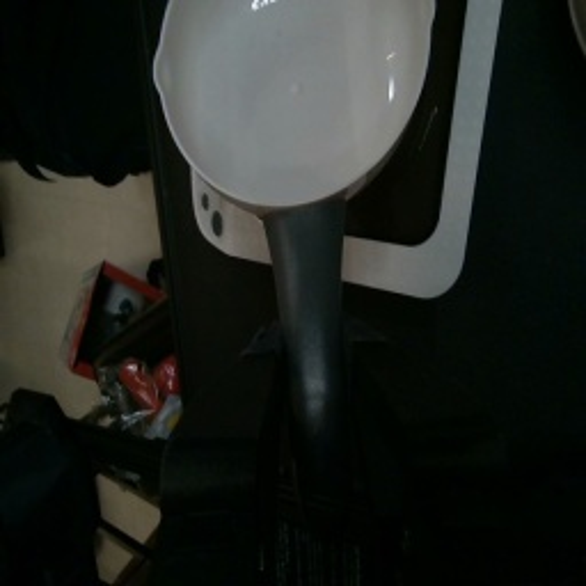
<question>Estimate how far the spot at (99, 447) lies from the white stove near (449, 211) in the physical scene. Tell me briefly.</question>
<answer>roughly 41.3 centimeters</answer>
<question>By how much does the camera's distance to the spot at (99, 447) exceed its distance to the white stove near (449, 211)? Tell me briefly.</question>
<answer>Something like 22.5 centimeters.</answer>
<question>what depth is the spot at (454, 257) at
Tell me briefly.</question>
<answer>It's 18.8 centimeters away.</answer>
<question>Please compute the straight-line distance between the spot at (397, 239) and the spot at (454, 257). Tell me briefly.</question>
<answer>I'd say 3.1 centimeters.</answer>
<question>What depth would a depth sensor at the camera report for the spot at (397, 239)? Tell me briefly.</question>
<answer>That's 20.2 centimeters.</answer>
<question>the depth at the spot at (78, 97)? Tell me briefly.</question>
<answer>The spot at (78, 97) sits about 53.5 centimeters away.</answer>
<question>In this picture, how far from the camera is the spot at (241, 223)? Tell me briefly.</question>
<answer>Somewhere near 25.3 centimeters.</answer>
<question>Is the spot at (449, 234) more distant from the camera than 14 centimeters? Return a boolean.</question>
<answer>True</answer>
